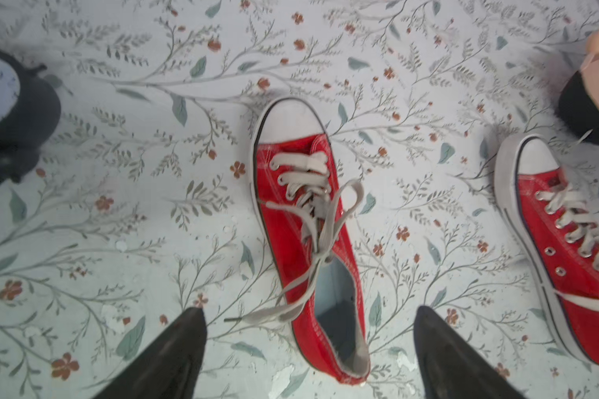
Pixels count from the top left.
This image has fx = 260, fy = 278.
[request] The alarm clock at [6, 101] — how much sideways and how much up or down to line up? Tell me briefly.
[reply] Translate 263 millimeters to the left and 36 millimeters up.
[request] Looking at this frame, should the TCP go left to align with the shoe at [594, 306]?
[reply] no
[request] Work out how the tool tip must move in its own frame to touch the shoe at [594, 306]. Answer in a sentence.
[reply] The gripper should go 281 millimeters to the right, 146 millimeters down and 116 millimeters forward.
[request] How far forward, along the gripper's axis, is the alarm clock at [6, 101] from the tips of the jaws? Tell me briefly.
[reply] It's 164 millimeters.
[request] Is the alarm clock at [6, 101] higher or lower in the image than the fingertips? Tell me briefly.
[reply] In the image, the alarm clock at [6, 101] appears higher than the fingertips.
